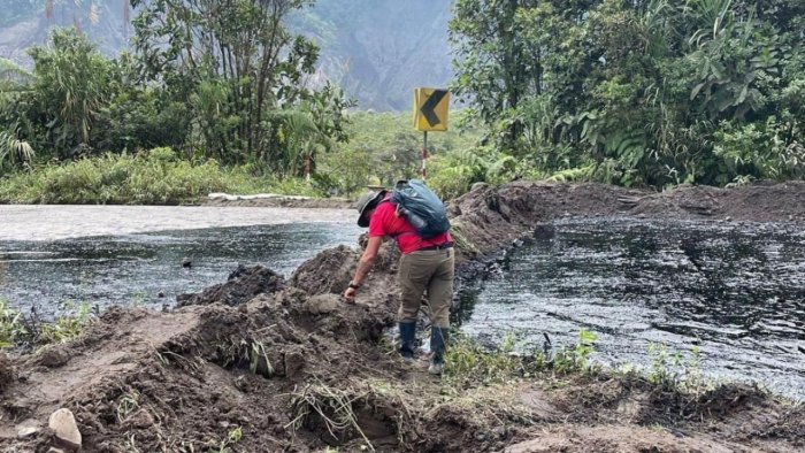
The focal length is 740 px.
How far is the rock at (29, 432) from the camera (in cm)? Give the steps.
Opposite edges: (17, 433), (41, 429)
Physical size ≈ 11.2 cm
Size in pixels = √((41 - 17)² + (433 - 429)²) = 24 px
Depth = focal length × physical size / size in pixels = 740 × 11.2 / 24 = 345.3 cm
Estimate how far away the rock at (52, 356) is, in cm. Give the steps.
Opposite edges: (39, 356), (70, 356)
Physical size ≈ 18.0 cm
Size in pixels = 70 - 39 = 31 px
Depth = focal length × physical size / size in pixels = 740 × 18.0 / 31 = 429.7 cm
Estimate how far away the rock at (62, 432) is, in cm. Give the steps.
Opposite edges: (57, 409), (74, 452)
Physical size ≈ 21.2 cm
Size in pixels = √((74 - 57)² + (452 - 409)²) = 46 px
Depth = focal length × physical size / size in pixels = 740 × 21.2 / 46 = 341.0 cm
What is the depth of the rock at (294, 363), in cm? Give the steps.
Opposite edges: (293, 351), (293, 378)
Physical size ≈ 17.3 cm
Size in pixels = 378 - 351 = 27 px
Depth = focal length × physical size / size in pixels = 740 × 17.3 / 27 = 474.1 cm
